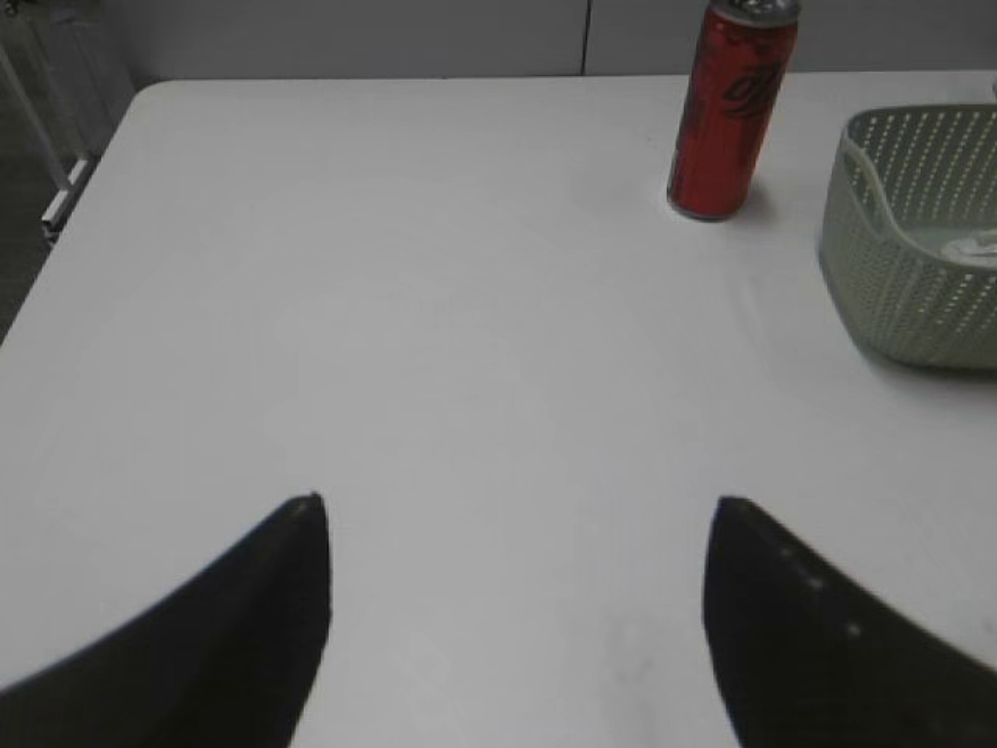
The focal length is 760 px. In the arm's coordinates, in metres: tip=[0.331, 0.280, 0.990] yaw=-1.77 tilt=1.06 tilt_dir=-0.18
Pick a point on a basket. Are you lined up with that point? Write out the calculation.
Basket: pixel (908, 240)
Spot straight below the gripper: below the picture
Offset right in the picture ≈ 0.204 m
Offset up in the picture ≈ 0.256 m
Picture right, in the arm's axes = (cos(yaw), sin(yaw)) = (cos(-1.77), sin(-1.77)) = (-0.198, -0.980)
Picture up, in the arm's axes = (-sin(yaw), cos(yaw)) = (0.980, -0.198)
Move = offset right × picture right + offset up × picture up = 0.204 × (-0.198, -0.980) + 0.256 × (0.980, -0.198) = (0.210, -0.251) m
New position = tip + move = (0.331, 0.280) + (0.210, -0.251) = (0.541, 0.029) m
Length of the move = √(0.210² + (-0.251)²) = 0.327 m
Lined up (within 0.02 m)? 0.327 ≥ 0.02, so no
